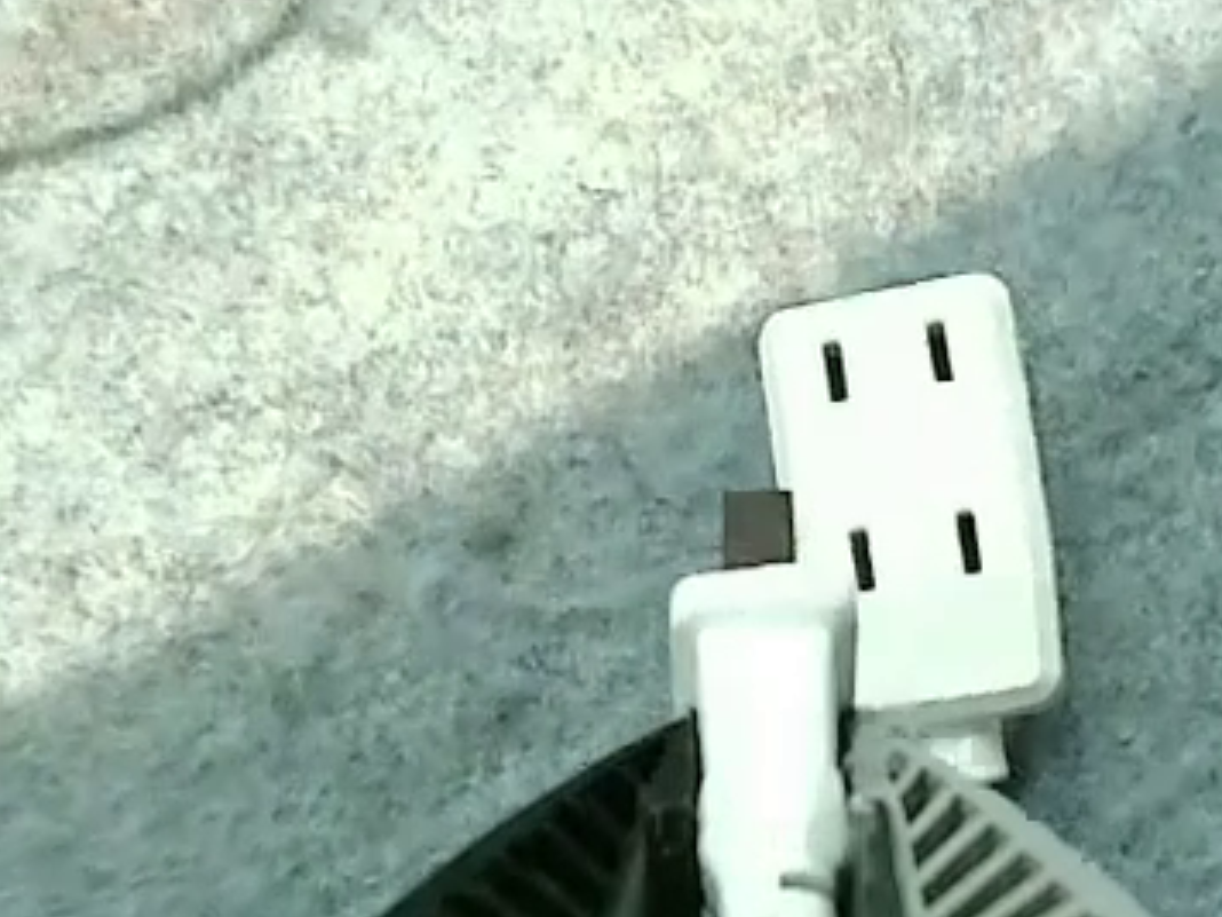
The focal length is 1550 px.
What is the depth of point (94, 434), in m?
0.186
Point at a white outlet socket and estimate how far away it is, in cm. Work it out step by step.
Position in the image: (907, 496)
Opposite edges: (875, 293), (954, 726)
Apparent size = √((954 − 875)² + (726 − 293)²) = 440 px
Physical size ≈ 5.0 cm
Distance from the camera = focal length × physical size / apparent size = 1550 × 5.0 / 440 = 17.6 cm
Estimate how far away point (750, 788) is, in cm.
12.2
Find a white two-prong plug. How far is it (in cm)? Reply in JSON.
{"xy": [767, 757], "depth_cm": 12.3}
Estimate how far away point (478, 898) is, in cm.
10.5
